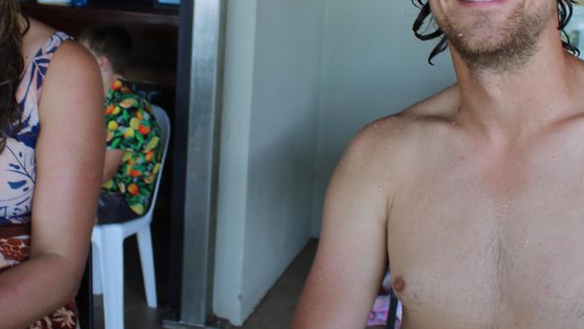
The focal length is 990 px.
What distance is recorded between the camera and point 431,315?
1721mm

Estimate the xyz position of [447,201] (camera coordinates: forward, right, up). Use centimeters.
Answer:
(174, 27, -6)

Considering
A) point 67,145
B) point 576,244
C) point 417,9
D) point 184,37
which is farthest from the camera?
point 417,9

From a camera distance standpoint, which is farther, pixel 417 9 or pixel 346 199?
pixel 417 9

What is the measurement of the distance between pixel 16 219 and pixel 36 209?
6 cm

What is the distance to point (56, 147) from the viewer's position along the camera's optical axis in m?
1.98

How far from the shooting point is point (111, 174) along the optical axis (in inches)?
150

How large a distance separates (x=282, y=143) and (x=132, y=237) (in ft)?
4.44

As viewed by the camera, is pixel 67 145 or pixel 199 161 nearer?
pixel 67 145

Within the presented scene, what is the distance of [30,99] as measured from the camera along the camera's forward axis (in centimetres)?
200

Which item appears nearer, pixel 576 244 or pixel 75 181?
pixel 576 244

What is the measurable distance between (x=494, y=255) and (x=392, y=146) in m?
0.29

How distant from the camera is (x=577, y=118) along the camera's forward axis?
169 cm

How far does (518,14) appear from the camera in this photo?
1681mm

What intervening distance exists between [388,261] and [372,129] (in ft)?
0.82

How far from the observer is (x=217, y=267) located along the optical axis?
394 centimetres

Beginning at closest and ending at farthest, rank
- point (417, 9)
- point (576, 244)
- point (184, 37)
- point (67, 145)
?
1. point (576, 244)
2. point (67, 145)
3. point (184, 37)
4. point (417, 9)

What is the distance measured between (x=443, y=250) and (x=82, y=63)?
85 centimetres

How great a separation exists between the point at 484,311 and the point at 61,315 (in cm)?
89

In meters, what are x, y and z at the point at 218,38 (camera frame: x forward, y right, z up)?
(3.63, -0.27, 0.46)

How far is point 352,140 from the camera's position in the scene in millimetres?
1906

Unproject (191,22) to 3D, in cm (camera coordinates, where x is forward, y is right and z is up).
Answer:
(367, -37, 53)

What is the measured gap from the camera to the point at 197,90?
3692mm
